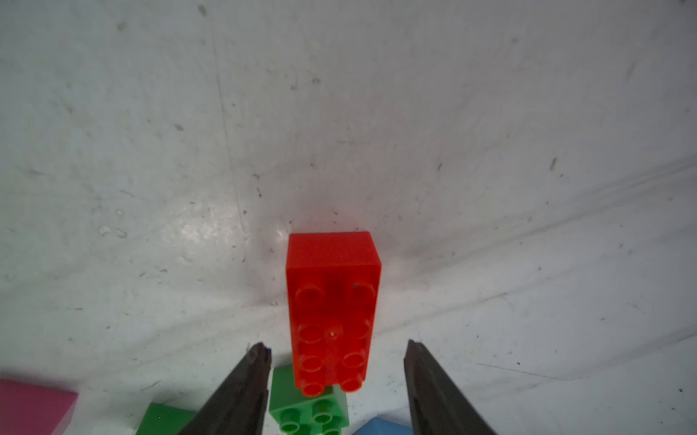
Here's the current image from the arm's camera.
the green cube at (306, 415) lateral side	left
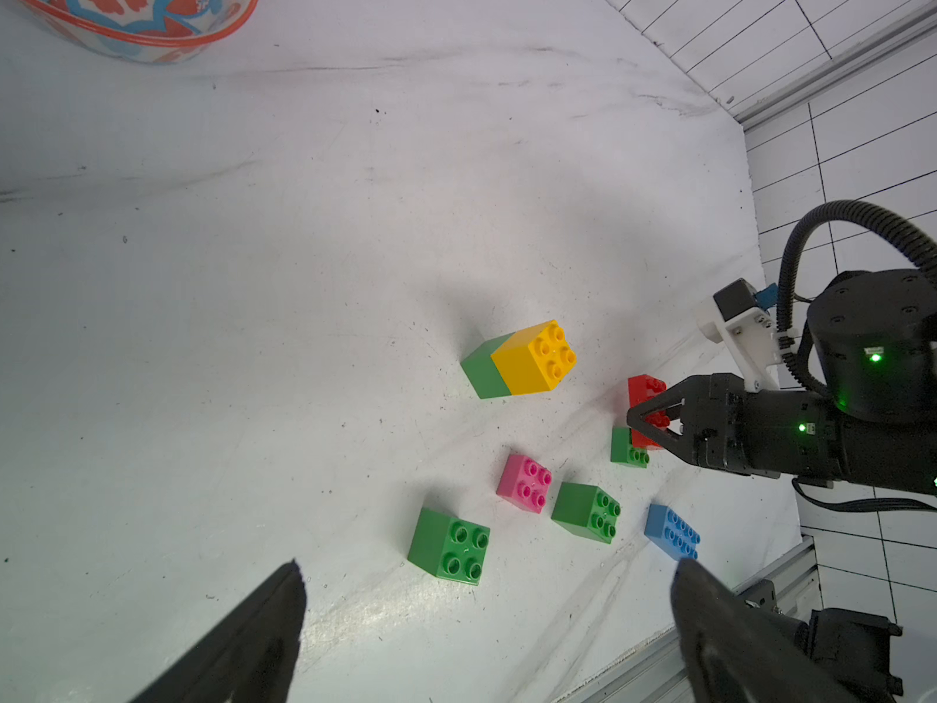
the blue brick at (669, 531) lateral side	right
